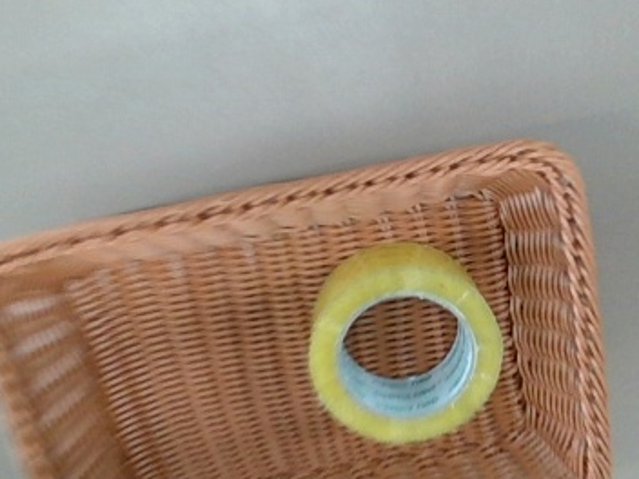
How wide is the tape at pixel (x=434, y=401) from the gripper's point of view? About 4.3 inches.
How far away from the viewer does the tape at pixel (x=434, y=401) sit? About 16.6 inches.
